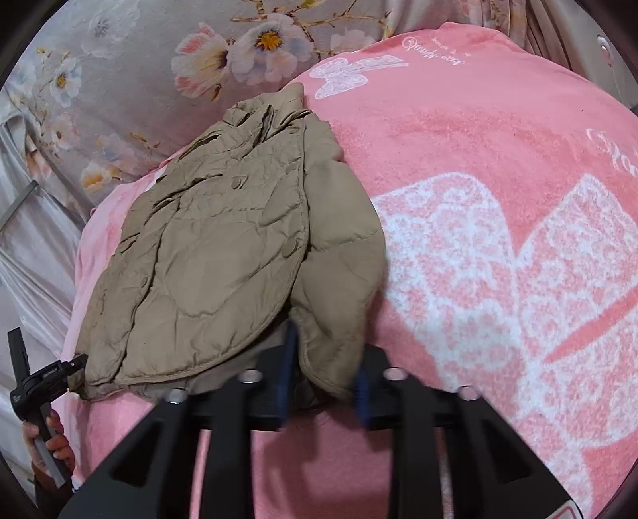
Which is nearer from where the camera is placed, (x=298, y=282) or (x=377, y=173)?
(x=298, y=282)

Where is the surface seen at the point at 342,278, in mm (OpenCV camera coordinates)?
(10, 5, 110)

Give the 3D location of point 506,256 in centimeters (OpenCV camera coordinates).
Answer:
(9.9, -0.6, 10.5)

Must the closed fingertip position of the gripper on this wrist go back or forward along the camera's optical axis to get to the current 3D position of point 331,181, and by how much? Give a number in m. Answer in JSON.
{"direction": "forward", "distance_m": 0.027}

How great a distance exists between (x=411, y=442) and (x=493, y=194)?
5.85 inches

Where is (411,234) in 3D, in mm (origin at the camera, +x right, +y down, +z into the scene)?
(54, -20, 140)

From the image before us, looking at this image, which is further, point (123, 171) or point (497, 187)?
point (123, 171)

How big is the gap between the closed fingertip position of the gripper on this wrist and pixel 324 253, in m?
0.044

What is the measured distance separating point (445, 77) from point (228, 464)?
1.481ft

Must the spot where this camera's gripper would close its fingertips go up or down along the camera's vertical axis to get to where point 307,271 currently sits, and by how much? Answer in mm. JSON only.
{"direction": "up", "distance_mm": 35}

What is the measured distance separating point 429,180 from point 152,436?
0.654 feet

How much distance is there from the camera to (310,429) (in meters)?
0.102

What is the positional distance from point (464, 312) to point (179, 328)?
0.546ft

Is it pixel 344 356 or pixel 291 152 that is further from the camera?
pixel 291 152

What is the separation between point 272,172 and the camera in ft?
0.702

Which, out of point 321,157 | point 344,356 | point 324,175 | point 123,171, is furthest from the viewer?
point 123,171

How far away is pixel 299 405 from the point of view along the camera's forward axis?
0.341 feet

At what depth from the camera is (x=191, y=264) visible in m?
0.174

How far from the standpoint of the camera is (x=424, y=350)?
103 mm

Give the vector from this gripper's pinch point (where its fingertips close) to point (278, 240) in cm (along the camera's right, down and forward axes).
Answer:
(-2.7, -5.4, 2.2)

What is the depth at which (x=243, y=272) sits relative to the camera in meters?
0.147

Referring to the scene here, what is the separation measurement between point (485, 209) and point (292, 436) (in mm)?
167

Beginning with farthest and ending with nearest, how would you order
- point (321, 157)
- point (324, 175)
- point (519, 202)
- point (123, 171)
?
point (123, 171) > point (321, 157) > point (324, 175) > point (519, 202)

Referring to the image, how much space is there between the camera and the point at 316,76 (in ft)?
1.590

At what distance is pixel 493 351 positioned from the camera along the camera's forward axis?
8.6cm

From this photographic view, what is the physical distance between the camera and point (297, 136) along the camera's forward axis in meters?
0.236

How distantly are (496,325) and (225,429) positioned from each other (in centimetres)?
11.6
